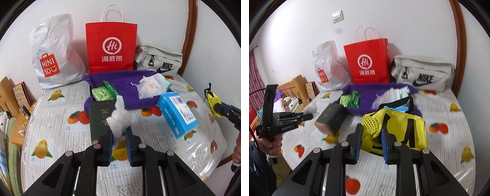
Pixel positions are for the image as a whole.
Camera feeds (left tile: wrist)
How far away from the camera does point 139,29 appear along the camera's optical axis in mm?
403

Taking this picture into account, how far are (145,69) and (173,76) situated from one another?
0.232 m

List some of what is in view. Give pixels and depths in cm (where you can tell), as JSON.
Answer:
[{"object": "white drawstring pouch", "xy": [152, 87], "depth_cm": 34.2}, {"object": "dark green book", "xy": [98, 119], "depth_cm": 20.7}, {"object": "table", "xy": [57, 120], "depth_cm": 25.7}, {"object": "white mesh pouch", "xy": [119, 119]}]

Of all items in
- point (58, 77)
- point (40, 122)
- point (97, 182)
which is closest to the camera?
point (97, 182)

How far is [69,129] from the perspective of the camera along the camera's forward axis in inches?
9.63

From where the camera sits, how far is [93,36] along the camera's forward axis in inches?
12.02

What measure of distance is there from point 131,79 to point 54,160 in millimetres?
445

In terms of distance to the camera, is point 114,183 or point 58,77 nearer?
point 114,183

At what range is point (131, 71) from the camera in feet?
1.435

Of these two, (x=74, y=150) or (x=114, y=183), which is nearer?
(x=114, y=183)

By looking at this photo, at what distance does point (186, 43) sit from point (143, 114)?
28.31 inches

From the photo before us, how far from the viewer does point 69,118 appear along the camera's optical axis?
270 millimetres

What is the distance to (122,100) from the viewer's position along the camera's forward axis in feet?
0.427

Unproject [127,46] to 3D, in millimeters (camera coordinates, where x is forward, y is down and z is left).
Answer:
(368, -269, -38)

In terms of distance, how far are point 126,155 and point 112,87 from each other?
0.829ft

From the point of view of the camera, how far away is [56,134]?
22.5 centimetres

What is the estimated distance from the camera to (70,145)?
0.211 meters

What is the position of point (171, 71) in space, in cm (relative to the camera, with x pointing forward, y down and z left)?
(48.7, -20.4, -32.4)
